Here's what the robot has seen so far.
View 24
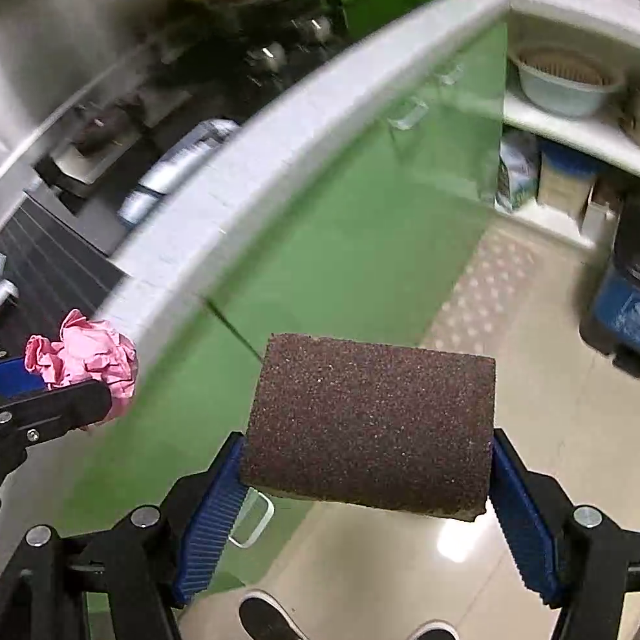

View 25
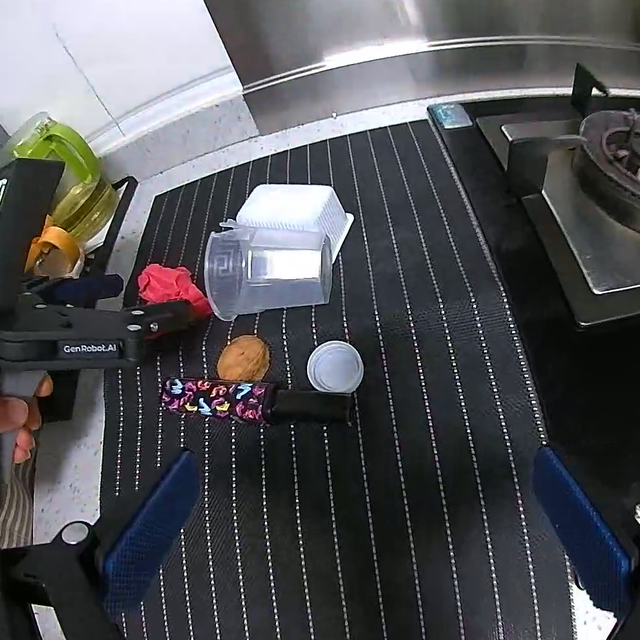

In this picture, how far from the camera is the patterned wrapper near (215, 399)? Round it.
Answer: 22cm.
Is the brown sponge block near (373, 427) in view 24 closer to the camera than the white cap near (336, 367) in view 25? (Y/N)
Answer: Y.
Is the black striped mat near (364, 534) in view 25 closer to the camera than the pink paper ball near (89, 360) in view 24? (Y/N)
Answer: N.
